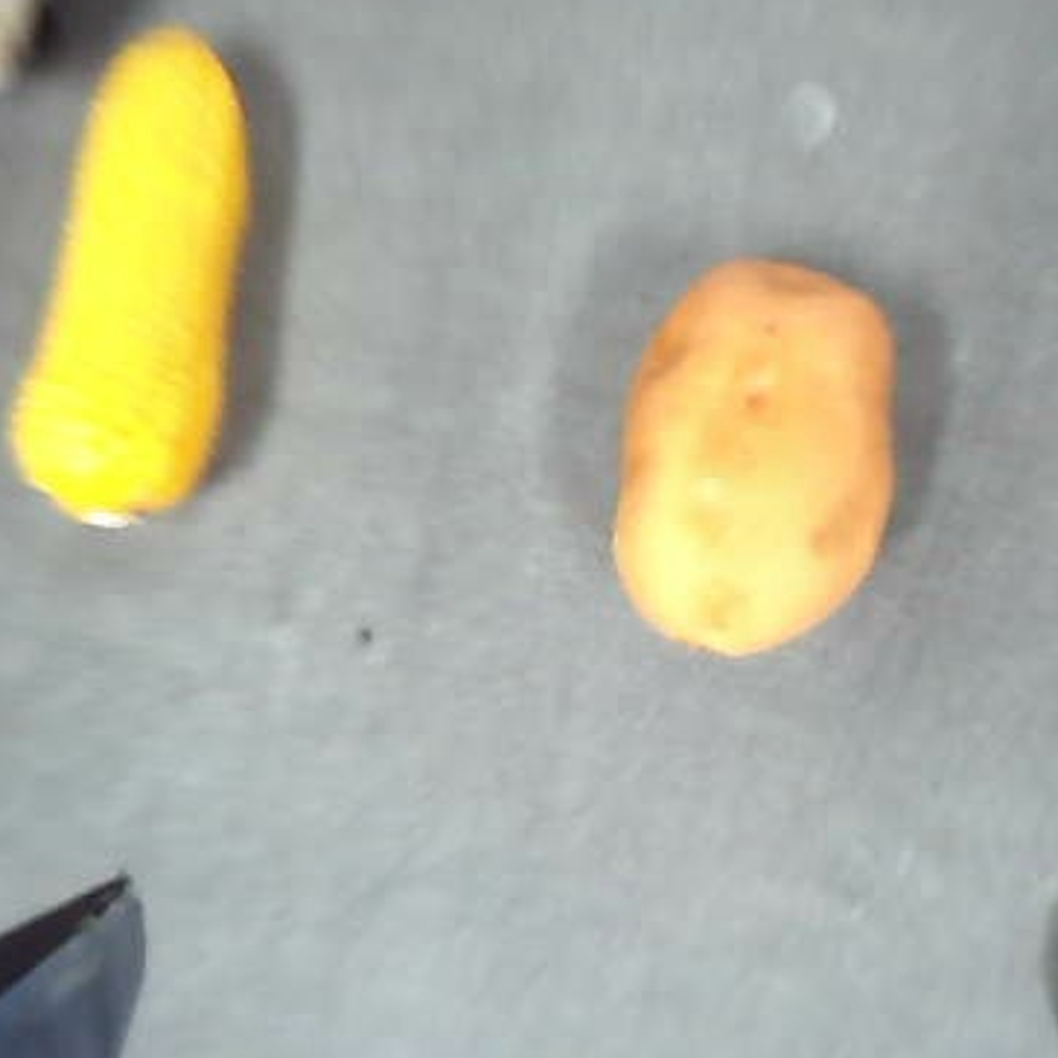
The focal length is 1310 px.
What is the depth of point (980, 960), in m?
0.318
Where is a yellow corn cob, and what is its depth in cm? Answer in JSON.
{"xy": [132, 281], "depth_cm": 32.9}
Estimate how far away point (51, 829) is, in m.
0.354
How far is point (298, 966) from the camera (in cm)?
34.1
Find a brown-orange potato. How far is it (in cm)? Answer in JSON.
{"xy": [756, 453], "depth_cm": 28.4}
